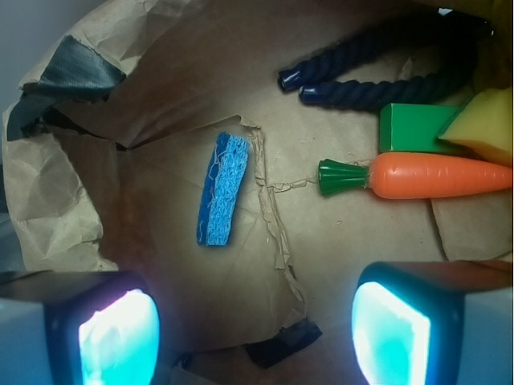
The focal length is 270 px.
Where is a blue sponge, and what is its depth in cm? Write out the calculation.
Position in the image: (222, 190)
Edge pixels: (207, 246), (235, 135)
Apparent size = √((235 - 207)² + (246 - 135)²) = 114 px
Actual size ≈ 6.9 cm
Distance from the camera = focal length · actual size / apparent size = 270 · 6.9 / 114 = 16.3 cm
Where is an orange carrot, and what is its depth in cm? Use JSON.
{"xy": [438, 176], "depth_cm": 14.9}
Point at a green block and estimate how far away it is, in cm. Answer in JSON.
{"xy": [414, 129], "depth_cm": 15.5}
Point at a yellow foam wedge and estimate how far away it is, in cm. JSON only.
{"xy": [486, 120], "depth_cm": 13.0}
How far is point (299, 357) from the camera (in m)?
0.18
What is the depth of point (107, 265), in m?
0.09
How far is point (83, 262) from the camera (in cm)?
8.6
